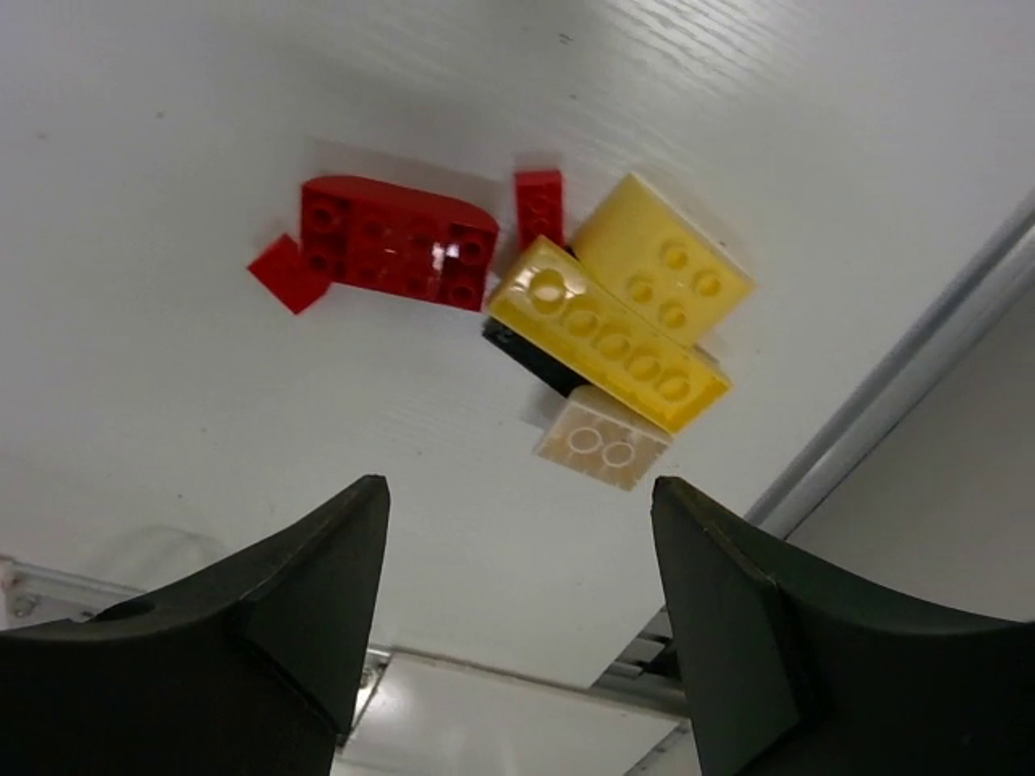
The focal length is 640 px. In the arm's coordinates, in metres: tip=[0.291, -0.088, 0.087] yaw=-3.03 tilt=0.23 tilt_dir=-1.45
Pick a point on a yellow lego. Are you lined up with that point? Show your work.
Yellow lego: at (547, 299)
Where the gripper would land: (519, 311)
Error right in the image ≈ 0.010 m
Error up in the image ≈ 0.004 m
Image right, in the arm's axes = (cos(yaw), sin(yaw)) = (cos(-3.03), sin(-3.03)) = (-0.994, -0.111)
Image up, in the arm's axes = (-sin(yaw), cos(yaw)) = (0.111, -0.994)
Move = error right * image right + error up * image up = 0.010 * (-0.994, -0.111) + 0.004 * (0.111, -0.994) = (-0.009, -0.005) m
Goal = tip + move = (0.291, -0.088) + (-0.009, -0.005) = (0.282, -0.093) m
Length of the move = sqrt((-0.009)^2 + (-0.005)^2) = 0.010 m
Lined up (within 0.02 m)? 0.010 < 0.02, so yes
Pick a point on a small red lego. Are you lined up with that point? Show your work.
Small red lego: at (540, 186)
Where the gripper would land: (519, 311)
Error right in the image ≈ 0.008 m
Error up in the image ≈ 0.040 m
Image right, in the arm's axes = (cos(yaw), sin(yaw)) = (cos(-3.03), sin(-3.03)) = (-0.994, -0.111)
Image up, in the arm's axes = (-sin(yaw), cos(yaw)) = (0.111, -0.994)
Move = error right * image right + error up * image up = 0.008 * (-0.994, -0.111) + 0.040 * (0.111, -0.994) = (-0.004, -0.041) m
Goal = tip + move = (0.291, -0.088) + (-0.004, -0.041) = (0.287, -0.129) m
Length of the move = sqrt((-0.004)^2 + (-0.041)^2) = 0.041 m
Lined up (within 0.02 m)? 0.041 >= 0.02, so no
